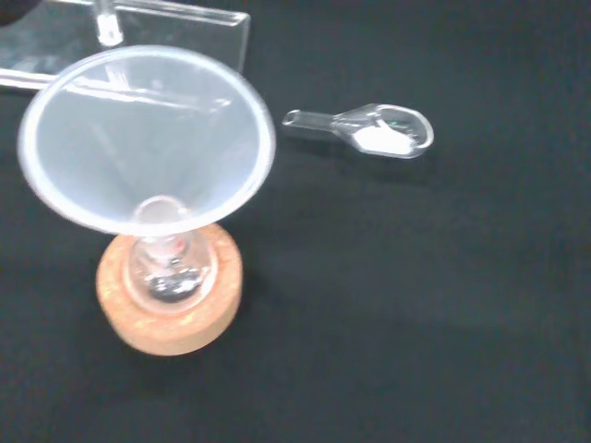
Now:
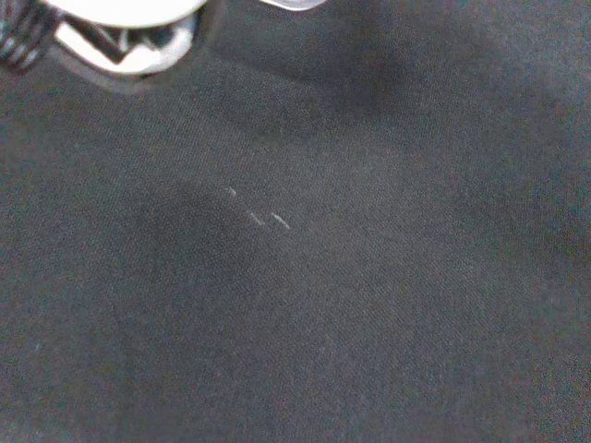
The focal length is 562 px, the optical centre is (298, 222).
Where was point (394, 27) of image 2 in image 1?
[449, 154]
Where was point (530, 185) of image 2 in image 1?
[520, 209]
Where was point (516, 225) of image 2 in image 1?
[518, 225]
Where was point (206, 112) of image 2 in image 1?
[388, 202]
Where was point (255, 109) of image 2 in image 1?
[405, 198]
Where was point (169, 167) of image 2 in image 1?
[382, 225]
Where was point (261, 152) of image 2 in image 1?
[413, 214]
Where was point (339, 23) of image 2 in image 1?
[426, 157]
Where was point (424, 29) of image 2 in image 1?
[461, 153]
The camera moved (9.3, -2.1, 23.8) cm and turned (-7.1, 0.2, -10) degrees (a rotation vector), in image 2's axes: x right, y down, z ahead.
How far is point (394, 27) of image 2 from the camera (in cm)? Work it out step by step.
Match in image 1: (449, 154)
Lens distortion: small
Without the rotation = (449, 154) rotated by (7.1, -0.2, 10) degrees = (466, 110)
Parallax in y = 110 − 27 = 83 px
Pixels from centre = 110 − 222 = -112 px
Depth = (focal length × move down − pixels from centre × move ahead) ÷ parallax = (562 × (-2.1) − (-112) × 23.8) ÷ 83 = (-1180.2 − (-2665.6)) ÷ 83 = 1485.4 ÷ 83 = 17.9 cm
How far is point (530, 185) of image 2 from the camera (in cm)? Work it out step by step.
Match in image 1: (520, 209)
Lens distortion: small
Without the rotation = (520, 209) rotated by (7.1, -0.2, 10) degrees = (524, 178)
Parallax in y = 178 − 185 = -7 px, too small to triangulate
Depth ≈ 16.8 cm
